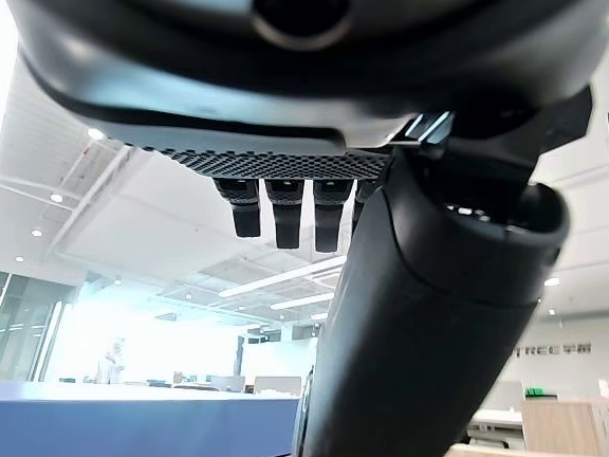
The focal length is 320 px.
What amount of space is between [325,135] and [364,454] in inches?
2.87

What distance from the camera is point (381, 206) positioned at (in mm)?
65

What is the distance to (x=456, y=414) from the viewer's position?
65mm

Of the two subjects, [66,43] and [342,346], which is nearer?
[66,43]

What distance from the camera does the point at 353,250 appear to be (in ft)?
0.240

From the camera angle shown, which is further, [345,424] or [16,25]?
[345,424]

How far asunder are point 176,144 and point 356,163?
0.053 m

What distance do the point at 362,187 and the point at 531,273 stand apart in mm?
84

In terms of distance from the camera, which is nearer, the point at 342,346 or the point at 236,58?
the point at 236,58

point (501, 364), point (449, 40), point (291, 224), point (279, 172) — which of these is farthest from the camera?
point (291, 224)

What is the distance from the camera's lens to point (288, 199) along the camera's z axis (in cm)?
16.6

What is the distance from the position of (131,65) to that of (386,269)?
2.09 inches

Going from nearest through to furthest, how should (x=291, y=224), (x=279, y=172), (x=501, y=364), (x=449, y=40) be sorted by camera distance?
(x=449, y=40) < (x=501, y=364) < (x=279, y=172) < (x=291, y=224)

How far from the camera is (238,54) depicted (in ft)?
0.147

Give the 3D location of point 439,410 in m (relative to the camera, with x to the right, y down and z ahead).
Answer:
(0.028, 0.038, 0.065)

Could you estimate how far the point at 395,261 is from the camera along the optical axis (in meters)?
0.060

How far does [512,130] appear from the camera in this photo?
51 millimetres

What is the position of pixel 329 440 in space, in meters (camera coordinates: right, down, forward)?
(0.006, 0.052, 0.078)

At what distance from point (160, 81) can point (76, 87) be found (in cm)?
1.5

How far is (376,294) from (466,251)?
0.019 meters

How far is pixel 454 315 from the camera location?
58 mm

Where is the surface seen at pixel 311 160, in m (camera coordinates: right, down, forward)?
(0.002, -0.019, 0.089)

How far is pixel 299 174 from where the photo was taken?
10.6cm
